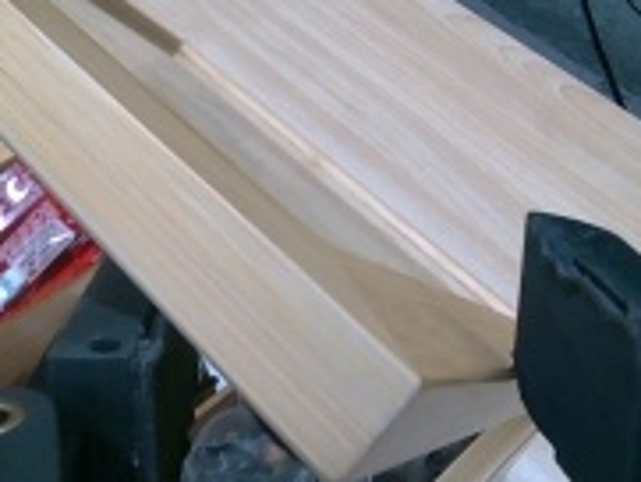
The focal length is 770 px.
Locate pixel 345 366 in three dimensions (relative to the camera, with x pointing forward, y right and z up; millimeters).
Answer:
(69, 2, -11)

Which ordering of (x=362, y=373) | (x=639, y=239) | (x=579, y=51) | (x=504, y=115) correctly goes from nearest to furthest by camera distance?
(x=362, y=373)
(x=639, y=239)
(x=504, y=115)
(x=579, y=51)

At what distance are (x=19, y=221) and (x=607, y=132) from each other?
333 mm

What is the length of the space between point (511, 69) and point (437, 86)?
53mm

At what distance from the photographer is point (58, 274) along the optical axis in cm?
28.9

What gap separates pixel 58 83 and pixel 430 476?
224mm

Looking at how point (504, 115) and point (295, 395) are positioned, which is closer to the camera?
point (295, 395)

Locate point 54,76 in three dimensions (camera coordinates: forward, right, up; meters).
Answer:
(0.080, -0.028, 0.017)

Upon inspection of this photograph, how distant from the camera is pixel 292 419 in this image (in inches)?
2.76

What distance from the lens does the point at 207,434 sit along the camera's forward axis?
0.251m

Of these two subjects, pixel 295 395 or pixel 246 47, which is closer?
pixel 295 395

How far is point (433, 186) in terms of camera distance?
0.420 metres

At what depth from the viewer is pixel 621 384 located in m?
0.075

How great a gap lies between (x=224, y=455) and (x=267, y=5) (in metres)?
0.334

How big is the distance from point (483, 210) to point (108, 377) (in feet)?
1.179

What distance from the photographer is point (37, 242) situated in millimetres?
290

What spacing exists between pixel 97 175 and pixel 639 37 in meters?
1.661

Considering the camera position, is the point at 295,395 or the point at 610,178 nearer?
the point at 295,395

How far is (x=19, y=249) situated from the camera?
0.289 meters

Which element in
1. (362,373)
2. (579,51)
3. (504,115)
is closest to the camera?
(362,373)

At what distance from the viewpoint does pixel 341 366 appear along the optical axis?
6.9 centimetres

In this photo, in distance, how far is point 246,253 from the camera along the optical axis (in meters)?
0.072

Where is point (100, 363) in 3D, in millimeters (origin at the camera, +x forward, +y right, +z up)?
(71, -20, -11)
